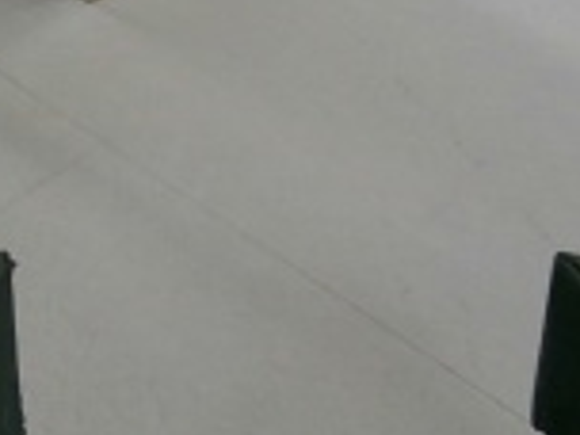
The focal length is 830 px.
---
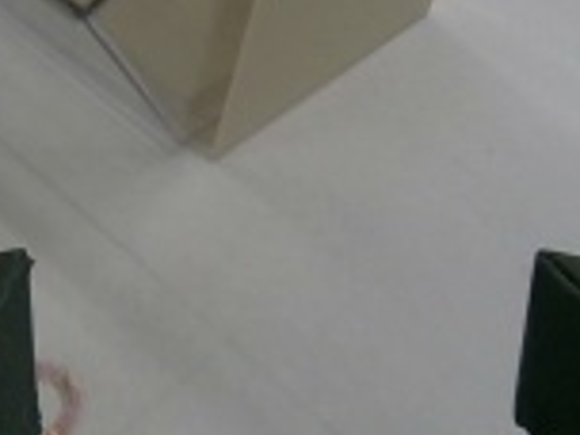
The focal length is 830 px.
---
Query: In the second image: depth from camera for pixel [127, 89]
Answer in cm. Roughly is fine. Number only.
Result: 30
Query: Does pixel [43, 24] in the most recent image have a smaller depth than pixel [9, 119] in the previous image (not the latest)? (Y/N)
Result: N
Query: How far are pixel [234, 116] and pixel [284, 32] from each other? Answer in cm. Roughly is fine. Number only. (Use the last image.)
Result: 3
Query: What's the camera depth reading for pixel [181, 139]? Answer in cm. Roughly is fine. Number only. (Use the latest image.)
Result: 28
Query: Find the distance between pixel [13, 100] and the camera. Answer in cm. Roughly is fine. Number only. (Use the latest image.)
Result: 29
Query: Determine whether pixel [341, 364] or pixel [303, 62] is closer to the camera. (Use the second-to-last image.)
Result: pixel [341, 364]
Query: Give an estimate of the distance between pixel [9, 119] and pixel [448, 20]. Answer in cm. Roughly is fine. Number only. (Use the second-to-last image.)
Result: 16
